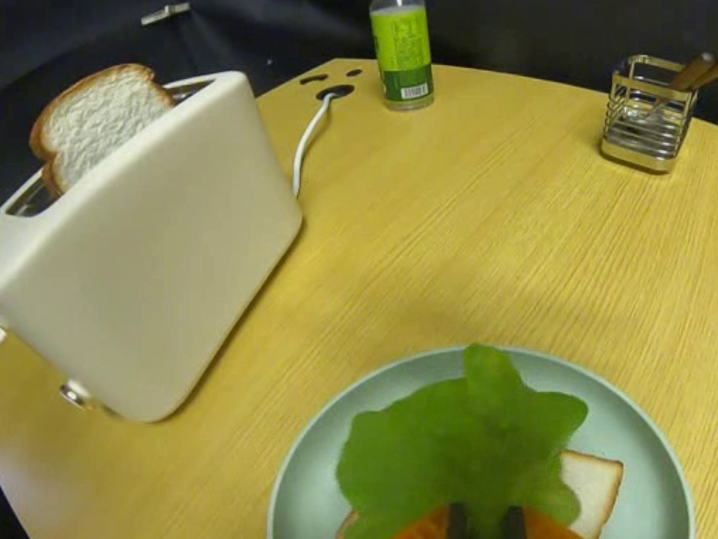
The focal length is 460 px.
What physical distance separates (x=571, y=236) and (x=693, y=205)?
13.2 centimetres

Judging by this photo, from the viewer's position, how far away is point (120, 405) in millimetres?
254

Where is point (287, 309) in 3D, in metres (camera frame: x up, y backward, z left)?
(-0.031, -0.332, 0.052)

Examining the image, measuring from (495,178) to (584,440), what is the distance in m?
0.29

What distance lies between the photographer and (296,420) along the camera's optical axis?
262 mm

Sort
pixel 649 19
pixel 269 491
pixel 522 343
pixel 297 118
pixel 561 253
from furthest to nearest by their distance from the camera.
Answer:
pixel 297 118 → pixel 649 19 → pixel 561 253 → pixel 522 343 → pixel 269 491

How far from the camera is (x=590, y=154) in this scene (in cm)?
41.1

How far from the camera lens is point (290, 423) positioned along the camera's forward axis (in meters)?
0.26

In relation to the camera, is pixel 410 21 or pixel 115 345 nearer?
pixel 115 345

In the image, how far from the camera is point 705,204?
326 mm

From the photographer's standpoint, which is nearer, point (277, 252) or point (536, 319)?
point (536, 319)

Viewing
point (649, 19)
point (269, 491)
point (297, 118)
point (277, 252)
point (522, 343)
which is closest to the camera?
point (269, 491)

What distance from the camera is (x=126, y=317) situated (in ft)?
0.79

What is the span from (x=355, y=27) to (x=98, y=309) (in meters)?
0.73

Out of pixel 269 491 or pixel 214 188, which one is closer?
pixel 269 491

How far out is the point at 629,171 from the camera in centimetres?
37.8

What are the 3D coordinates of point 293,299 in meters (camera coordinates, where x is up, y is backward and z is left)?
(-0.023, -0.338, 0.049)

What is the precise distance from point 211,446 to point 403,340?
5.76 inches

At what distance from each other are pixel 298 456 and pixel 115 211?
0.17m

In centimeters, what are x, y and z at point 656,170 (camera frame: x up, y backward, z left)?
(12.2, -37.3, -27.5)

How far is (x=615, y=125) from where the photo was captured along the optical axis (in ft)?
1.23

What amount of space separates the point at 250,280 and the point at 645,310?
0.906ft

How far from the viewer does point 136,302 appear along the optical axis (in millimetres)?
246
